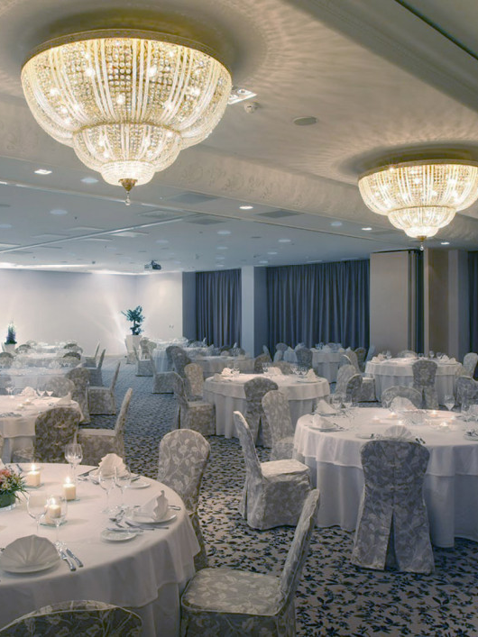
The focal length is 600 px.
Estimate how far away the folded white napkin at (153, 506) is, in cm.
293.8
